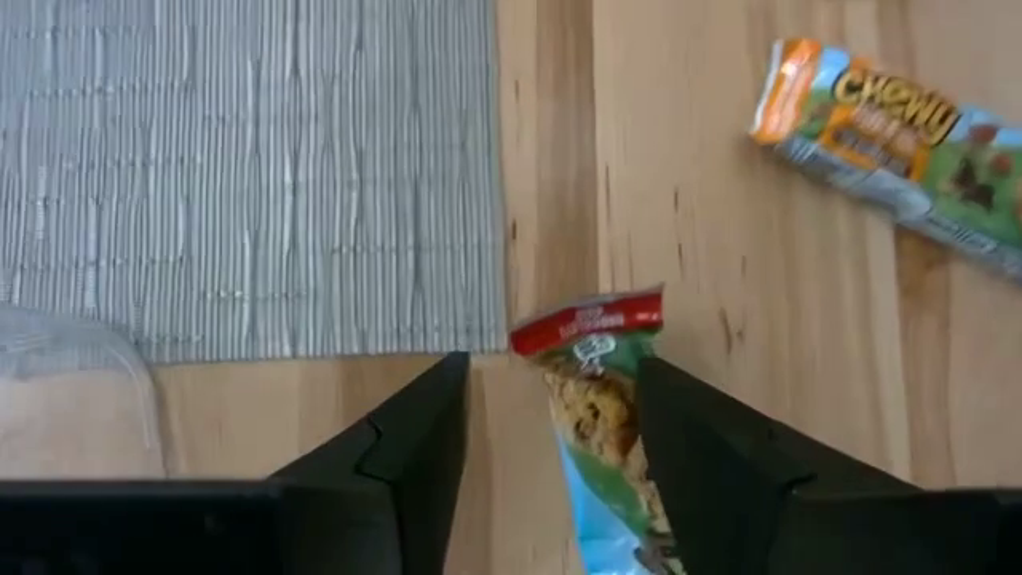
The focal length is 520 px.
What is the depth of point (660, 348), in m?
0.154
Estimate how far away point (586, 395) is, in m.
0.137
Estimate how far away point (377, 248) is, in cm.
15.8
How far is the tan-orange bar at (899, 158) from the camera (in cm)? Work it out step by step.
True size ~ 3.3 cm
Edges: (877, 204), (933, 91)
Apparent size = sqrt((933 - 877)**2 + (204 - 91)**2) = 126 px
Distance = focal length * true size / apparent size = 520 * 3.3 / 126 = 13.6 cm
